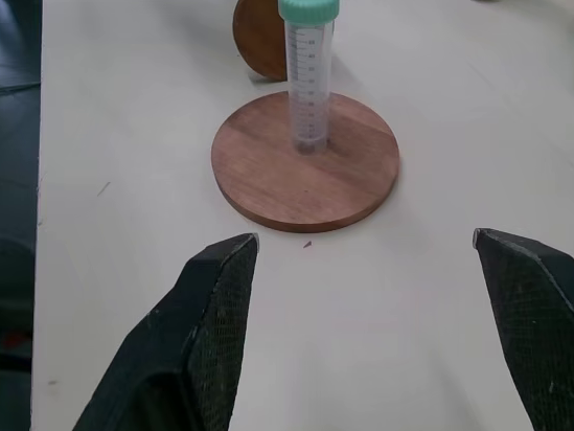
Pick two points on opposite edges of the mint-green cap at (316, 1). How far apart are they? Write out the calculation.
True size ≈ 3.3 cm
Edge pixels: (278, 1), (339, 1)
Size in pixels = 339 - 278 = 61 px
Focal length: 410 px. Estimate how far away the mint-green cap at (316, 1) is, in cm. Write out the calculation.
Depth = focal length × true size / size in pixels = 410 × 3.3 / 61 = 22.2 cm
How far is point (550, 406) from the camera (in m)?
0.069
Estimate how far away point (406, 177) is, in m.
0.309
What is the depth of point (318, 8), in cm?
21.8
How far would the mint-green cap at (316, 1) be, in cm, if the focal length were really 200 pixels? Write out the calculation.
Depth = focal length × true size / size in pixels = 200 × 3.3 / 61 = 10.8 cm
